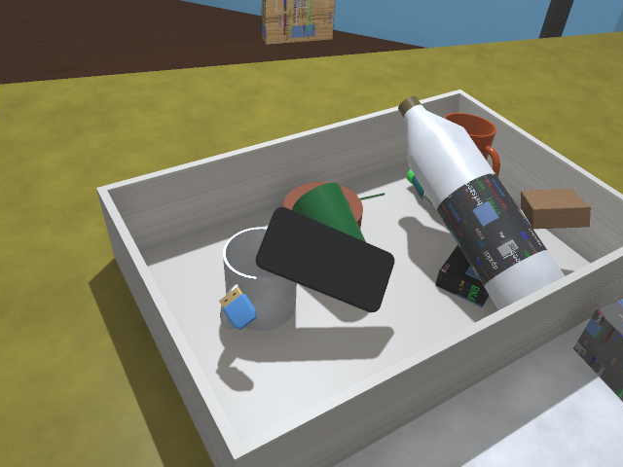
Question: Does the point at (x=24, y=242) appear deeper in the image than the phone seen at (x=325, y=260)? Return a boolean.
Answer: true

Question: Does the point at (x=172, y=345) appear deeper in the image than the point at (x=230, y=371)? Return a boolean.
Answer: false

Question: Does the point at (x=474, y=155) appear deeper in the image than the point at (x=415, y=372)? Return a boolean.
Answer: true

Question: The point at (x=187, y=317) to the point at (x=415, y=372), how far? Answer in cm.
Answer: 30.5 cm

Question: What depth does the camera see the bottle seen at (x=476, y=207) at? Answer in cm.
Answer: 68.2 cm

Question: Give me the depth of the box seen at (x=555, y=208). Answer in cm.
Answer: 67.6 cm

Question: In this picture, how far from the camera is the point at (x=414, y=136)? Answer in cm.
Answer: 74.2 cm

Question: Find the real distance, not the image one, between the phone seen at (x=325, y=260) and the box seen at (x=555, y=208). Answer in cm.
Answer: 28.7 cm

